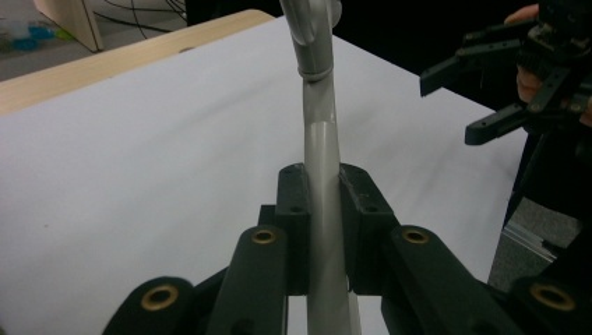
Prompt: Need the closer of the spot at pixel (433, 154) and the spot at pixel (419, 52) to the camera.
Response: spot at pixel (433, 154)

Prompt: I'm trying to figure out how much farther back the spot at pixel (38, 115) is than the spot at pixel (324, 106). Any idea in cm?
Response: 21.1

Prompt: Which is nearest the camera out of the grey bar at (317, 90) and the spot at pixel (404, 150)?
Response: grey bar at (317, 90)

Prompt: the depth at the spot at pixel (464, 203) in cm?
Response: 36.7

Prompt: From the camera, how far is the spot at pixel (249, 50) in cm?
Response: 51.2

